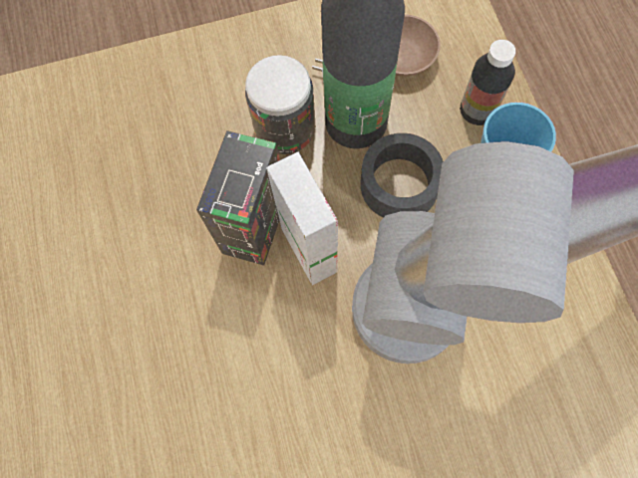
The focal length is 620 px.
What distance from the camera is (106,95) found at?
35.03 inches

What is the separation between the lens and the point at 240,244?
737mm

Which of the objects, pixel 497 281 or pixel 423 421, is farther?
pixel 423 421

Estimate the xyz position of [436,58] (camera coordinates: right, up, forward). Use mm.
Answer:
(162, 251, 859)

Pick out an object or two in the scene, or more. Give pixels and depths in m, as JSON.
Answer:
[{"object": "box", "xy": [241, 198], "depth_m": 0.661}, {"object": "bottle", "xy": [488, 83], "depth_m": 0.767}]

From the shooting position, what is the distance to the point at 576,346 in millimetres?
757

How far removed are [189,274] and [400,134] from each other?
32.7 cm

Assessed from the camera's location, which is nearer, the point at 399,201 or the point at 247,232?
the point at 247,232

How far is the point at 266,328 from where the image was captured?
0.775 m

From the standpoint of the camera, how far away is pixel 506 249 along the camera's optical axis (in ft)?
1.408

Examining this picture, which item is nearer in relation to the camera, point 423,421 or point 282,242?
point 423,421

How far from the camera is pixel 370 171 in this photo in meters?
0.787

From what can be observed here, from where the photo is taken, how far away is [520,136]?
78.9 cm

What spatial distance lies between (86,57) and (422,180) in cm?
52.3

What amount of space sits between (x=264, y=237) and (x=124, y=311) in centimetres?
20.6

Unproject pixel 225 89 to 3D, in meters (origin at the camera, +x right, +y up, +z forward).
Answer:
(-0.134, 0.215, 0.888)

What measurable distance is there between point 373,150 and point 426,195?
0.090 metres

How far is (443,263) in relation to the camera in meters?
0.452
